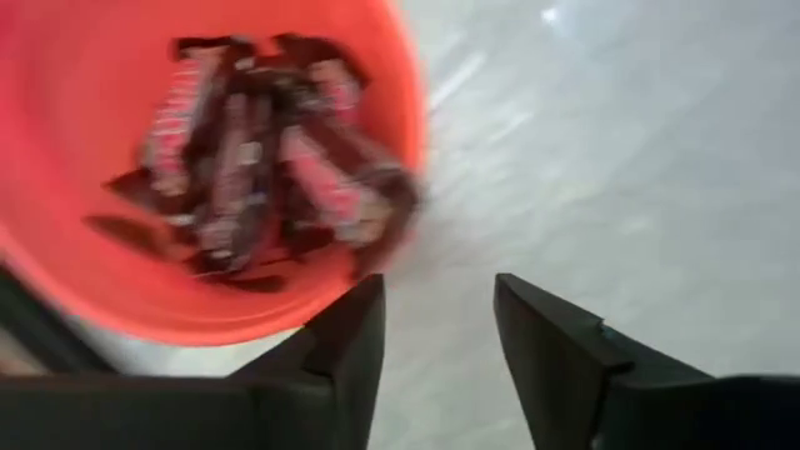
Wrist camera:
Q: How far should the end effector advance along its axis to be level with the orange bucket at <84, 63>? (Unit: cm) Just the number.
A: 7.2
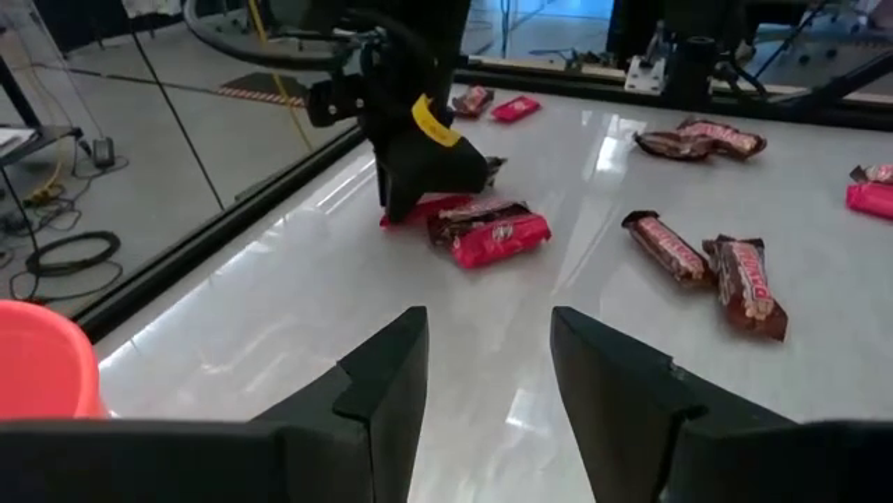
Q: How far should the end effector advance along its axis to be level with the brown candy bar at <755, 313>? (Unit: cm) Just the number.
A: 16.7
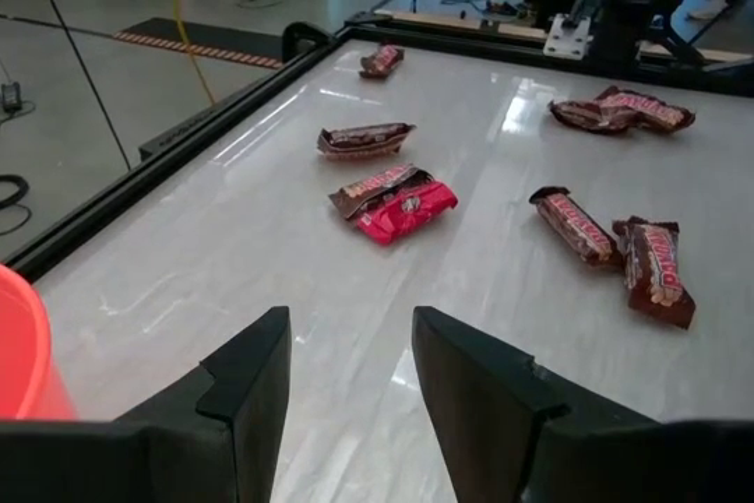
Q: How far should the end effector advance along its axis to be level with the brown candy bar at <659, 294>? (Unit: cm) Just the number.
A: 17.0
